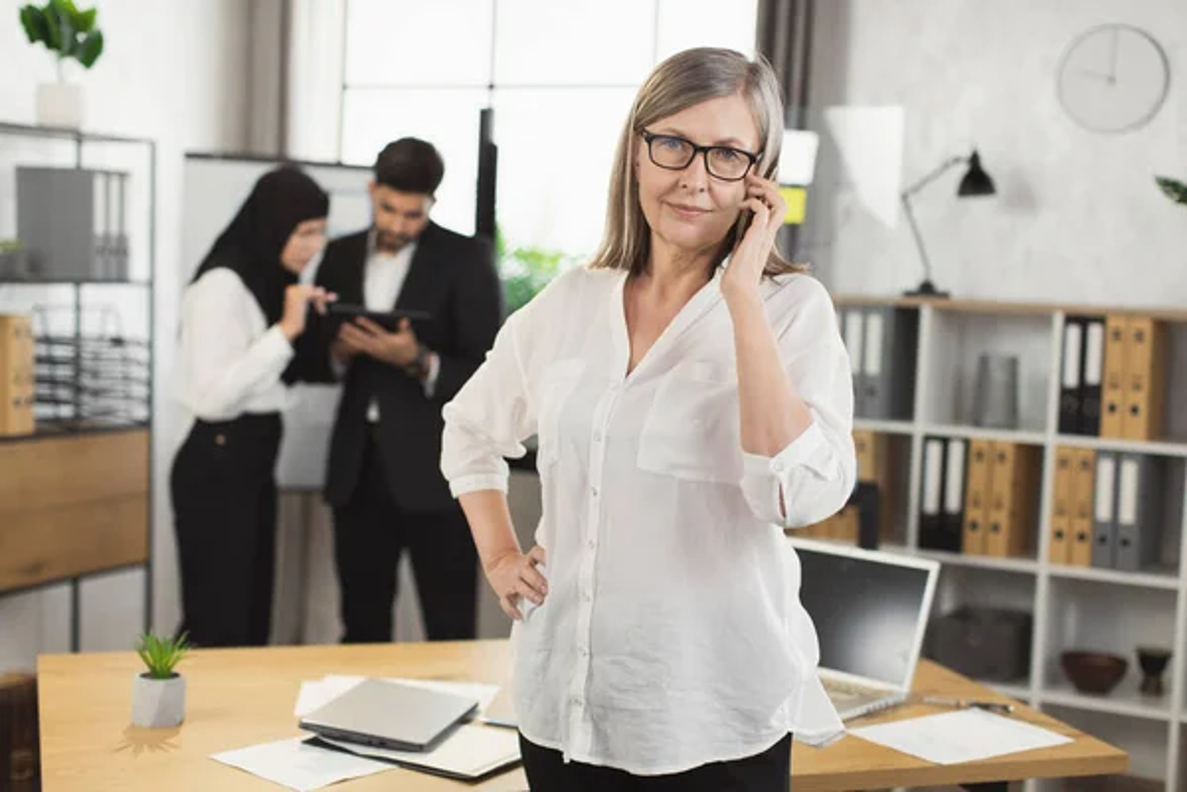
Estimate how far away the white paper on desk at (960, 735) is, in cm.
250.0
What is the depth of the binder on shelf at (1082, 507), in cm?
434.8
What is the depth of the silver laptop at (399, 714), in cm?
233.6
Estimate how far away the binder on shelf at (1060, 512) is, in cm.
437.1
